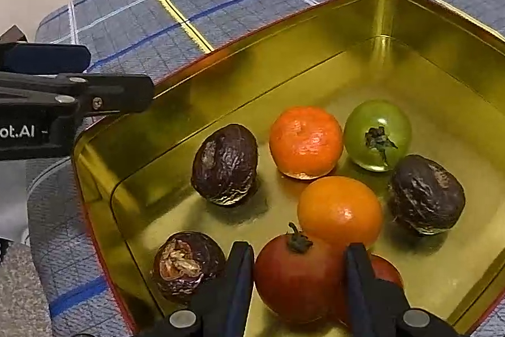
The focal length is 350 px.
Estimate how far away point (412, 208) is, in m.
0.144
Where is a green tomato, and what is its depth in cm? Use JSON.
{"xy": [379, 130], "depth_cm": 16.0}
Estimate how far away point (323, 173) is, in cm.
17.2
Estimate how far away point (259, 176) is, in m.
0.188
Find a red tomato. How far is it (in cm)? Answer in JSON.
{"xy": [297, 276], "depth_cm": 9.9}
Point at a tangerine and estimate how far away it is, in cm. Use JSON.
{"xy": [306, 135], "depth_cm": 16.7}
